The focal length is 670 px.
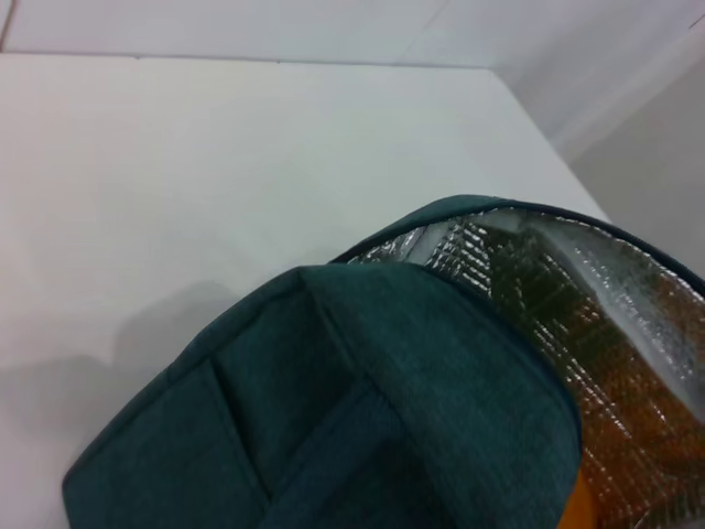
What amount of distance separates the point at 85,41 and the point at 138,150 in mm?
73

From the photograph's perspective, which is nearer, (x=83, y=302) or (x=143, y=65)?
(x=83, y=302)

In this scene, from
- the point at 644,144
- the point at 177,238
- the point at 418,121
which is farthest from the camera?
the point at 644,144

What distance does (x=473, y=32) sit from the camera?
697 mm

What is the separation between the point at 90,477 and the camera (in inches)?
10.60

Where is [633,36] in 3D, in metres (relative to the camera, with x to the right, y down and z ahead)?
(0.435, -0.349, 1.023)

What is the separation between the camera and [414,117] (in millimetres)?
642

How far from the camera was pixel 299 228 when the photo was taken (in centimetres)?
45.8

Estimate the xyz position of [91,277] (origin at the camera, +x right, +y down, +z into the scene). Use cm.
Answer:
(-12.9, 0.5, 34.3)

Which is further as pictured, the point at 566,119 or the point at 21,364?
the point at 566,119

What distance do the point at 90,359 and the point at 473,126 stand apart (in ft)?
1.650

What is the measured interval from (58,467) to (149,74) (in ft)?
0.886

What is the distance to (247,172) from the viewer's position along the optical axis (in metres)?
0.457

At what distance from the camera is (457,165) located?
2.109 ft

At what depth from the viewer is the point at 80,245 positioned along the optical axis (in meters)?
0.350

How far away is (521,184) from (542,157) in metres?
0.094

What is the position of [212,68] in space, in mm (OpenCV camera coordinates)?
(-97, -145, 492)

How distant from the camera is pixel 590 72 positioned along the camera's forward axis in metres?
1.068

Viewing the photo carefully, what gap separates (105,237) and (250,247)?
91 mm

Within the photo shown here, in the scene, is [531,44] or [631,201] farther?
[631,201]

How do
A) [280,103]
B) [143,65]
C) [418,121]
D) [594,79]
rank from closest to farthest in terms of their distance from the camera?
1. [143,65]
2. [280,103]
3. [418,121]
4. [594,79]

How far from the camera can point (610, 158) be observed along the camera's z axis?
1598 mm

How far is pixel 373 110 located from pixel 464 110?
0.154m
